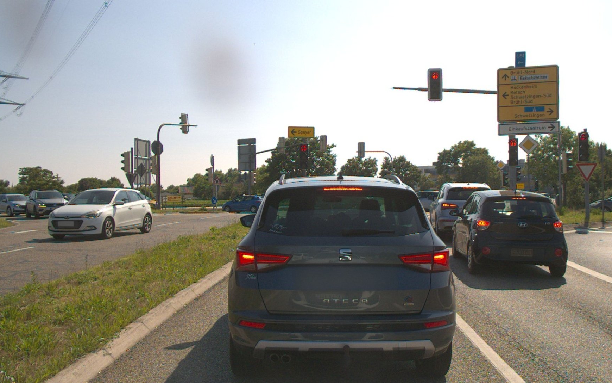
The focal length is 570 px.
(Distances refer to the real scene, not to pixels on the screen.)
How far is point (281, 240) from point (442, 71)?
22.2 m

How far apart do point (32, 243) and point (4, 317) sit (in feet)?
36.4

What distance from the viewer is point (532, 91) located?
24.0 metres

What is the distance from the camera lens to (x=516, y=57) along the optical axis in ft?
79.7

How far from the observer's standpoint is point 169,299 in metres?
7.36

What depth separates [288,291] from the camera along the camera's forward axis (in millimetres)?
3968

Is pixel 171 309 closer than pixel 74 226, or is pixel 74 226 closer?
pixel 171 309

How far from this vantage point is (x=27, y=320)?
567 centimetres

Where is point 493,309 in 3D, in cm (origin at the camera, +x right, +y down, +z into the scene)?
(234, 140, 702)

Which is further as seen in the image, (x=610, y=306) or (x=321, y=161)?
(x=321, y=161)

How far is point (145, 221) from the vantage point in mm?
19477

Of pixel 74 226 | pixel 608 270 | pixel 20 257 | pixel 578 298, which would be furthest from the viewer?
pixel 74 226

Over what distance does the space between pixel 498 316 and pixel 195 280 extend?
433 centimetres

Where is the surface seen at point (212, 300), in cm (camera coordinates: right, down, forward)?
(-126, 140, 768)

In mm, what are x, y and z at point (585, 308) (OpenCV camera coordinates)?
(3601, 1437, 7223)

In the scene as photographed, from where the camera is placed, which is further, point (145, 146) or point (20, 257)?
point (145, 146)

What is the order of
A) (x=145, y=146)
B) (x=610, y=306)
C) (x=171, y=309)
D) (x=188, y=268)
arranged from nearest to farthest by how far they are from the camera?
1. (x=171, y=309)
2. (x=610, y=306)
3. (x=188, y=268)
4. (x=145, y=146)

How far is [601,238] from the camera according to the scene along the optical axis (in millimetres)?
16839

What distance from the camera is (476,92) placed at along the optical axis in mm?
24814

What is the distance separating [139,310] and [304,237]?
3.24 meters

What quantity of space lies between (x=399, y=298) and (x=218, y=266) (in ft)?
21.7

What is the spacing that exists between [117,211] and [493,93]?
1638cm

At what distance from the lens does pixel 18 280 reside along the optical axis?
928 centimetres
